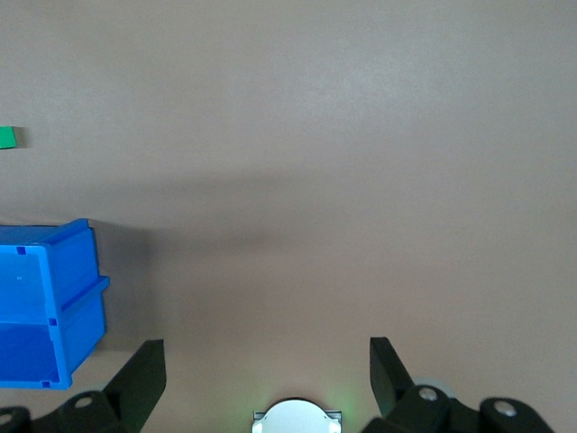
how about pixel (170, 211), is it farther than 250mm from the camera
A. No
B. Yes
B. Yes
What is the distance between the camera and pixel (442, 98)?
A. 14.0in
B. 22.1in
B. 22.1in
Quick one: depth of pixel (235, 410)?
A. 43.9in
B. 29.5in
B. 29.5in
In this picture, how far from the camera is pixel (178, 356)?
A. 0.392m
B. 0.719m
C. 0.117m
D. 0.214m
B. 0.719m
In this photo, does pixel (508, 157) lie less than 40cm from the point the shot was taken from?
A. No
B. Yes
A. No
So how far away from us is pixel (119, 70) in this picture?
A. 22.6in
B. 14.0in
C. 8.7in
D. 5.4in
A. 22.6in
